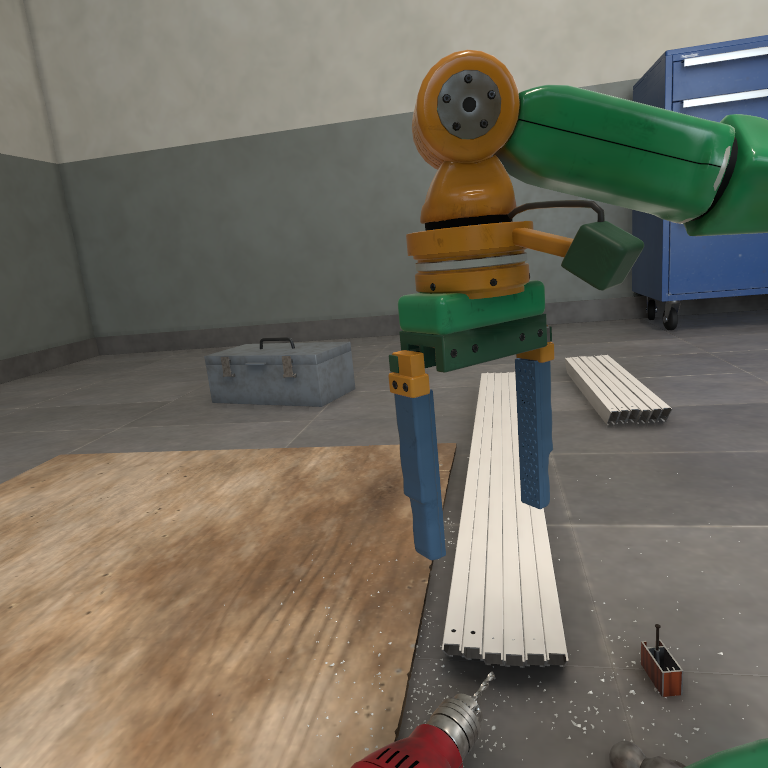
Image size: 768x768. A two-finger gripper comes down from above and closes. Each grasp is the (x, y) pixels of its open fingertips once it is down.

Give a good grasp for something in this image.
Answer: [[638, 662], [684, 658]]

